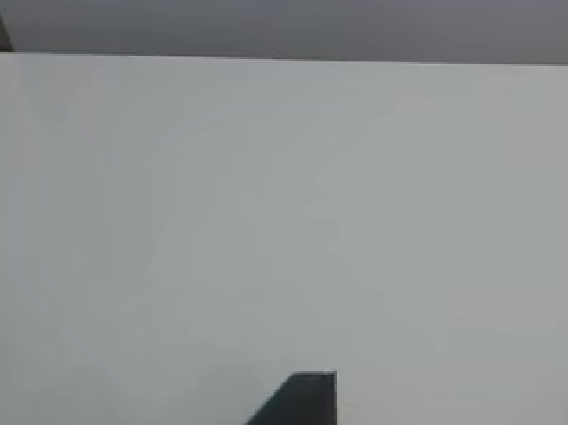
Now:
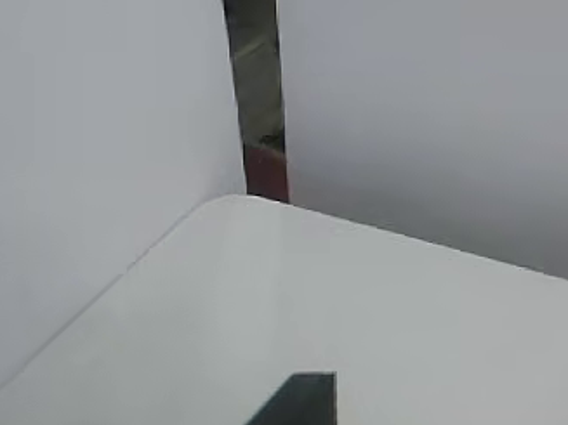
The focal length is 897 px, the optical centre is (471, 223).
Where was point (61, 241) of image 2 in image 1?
out of view
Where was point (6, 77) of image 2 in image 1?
out of view
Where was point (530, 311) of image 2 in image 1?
[286, 97]
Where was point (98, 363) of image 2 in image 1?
out of view
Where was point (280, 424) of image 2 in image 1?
on the gripper
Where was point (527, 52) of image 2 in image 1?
out of view
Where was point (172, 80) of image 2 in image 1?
out of view
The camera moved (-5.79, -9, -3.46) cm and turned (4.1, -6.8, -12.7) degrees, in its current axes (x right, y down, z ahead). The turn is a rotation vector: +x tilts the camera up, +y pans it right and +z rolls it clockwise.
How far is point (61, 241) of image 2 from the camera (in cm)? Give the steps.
In image 1: out of view, so can't triangulate
Estimated depth ≈ 42.6 cm
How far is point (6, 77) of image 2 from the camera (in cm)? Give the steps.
In image 1: out of view, so can't triangulate
Estimated depth ≈ 37.1 cm
